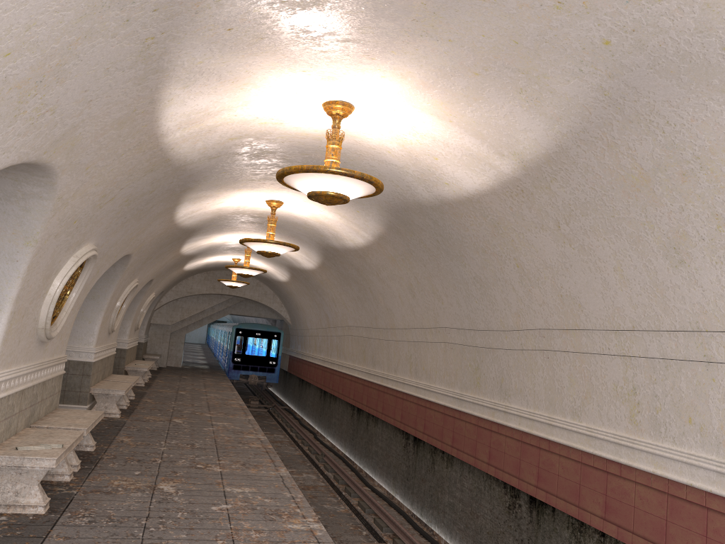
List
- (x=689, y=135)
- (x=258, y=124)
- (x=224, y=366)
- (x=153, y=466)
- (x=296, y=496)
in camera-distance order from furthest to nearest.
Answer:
(x=224, y=366) → (x=153, y=466) → (x=296, y=496) → (x=258, y=124) → (x=689, y=135)

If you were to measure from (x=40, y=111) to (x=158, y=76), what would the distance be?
922mm

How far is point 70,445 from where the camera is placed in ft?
21.0

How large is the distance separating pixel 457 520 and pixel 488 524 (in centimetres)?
99

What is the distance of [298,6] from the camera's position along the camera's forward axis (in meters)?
4.00

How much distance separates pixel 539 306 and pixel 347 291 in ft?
25.9

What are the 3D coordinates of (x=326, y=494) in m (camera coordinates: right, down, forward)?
(-0.70, 4.26, 12.01)

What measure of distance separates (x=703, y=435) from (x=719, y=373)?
53 centimetres

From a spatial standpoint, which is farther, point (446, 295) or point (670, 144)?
point (446, 295)

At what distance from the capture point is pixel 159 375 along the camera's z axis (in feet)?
69.0

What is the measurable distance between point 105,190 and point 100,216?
74 centimetres

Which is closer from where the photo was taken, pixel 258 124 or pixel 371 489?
pixel 258 124

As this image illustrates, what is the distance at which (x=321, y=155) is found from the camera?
759 centimetres

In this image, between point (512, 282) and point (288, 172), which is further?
point (512, 282)

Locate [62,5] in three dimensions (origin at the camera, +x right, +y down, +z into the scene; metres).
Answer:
(-1.40, -1.25, 2.94)

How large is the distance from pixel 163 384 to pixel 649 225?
1610 centimetres

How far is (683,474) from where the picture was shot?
5.02m

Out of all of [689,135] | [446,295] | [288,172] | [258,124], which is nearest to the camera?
[689,135]

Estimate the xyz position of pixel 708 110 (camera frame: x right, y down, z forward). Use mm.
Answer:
(2094, -979, 3801)

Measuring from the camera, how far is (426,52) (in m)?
4.65

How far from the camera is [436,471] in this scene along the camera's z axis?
10.0 meters

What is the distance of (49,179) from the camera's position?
15.8ft

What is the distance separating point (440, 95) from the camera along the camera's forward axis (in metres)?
5.26
